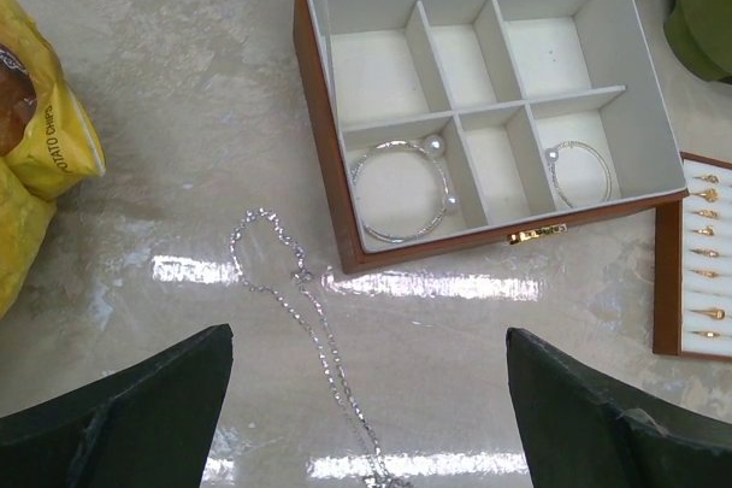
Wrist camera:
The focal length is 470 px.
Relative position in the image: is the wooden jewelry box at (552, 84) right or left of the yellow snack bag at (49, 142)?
Right
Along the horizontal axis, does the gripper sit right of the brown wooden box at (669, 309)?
No
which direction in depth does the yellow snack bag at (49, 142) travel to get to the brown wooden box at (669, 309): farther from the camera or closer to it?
Farther
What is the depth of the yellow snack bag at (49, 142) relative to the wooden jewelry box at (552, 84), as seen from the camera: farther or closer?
Closer
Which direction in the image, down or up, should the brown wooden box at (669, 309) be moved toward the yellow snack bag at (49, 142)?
Up
